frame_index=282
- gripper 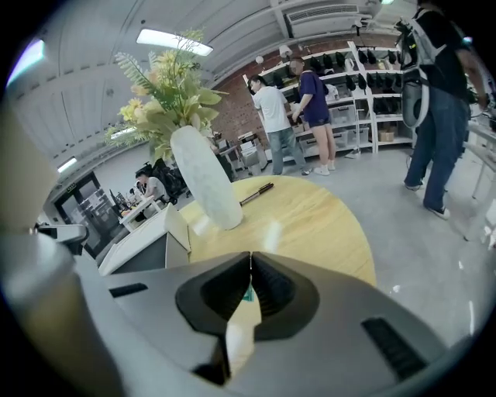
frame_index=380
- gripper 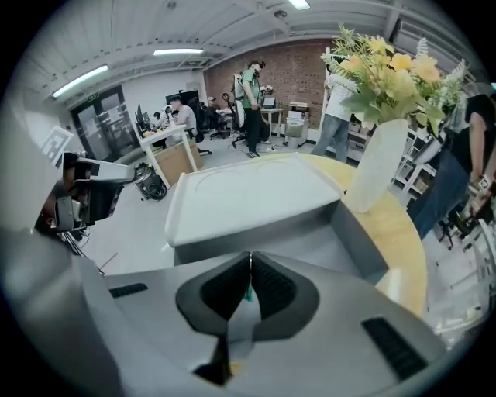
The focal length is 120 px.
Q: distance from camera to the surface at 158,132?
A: 4.0 feet
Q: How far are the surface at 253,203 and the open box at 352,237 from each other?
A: 0.5 feet
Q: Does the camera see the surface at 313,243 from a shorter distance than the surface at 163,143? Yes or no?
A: yes
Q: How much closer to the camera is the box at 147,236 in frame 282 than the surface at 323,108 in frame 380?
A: 4.5 feet
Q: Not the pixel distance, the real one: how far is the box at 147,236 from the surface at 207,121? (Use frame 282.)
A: 0.9 feet
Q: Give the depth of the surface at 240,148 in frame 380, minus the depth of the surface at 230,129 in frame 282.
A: -1.7 feet
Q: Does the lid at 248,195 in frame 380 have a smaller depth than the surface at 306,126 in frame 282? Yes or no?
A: yes
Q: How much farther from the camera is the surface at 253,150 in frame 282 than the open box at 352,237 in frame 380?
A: 7.8 feet
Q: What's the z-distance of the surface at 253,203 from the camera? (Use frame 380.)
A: 0.5 feet
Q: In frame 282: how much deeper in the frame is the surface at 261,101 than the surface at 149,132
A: 4.1 feet
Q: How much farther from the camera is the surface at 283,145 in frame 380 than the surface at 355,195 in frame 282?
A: 4.8 feet
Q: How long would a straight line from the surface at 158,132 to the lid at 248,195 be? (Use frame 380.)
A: 6.1 feet
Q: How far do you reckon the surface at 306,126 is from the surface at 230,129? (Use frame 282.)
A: 6.8 feet
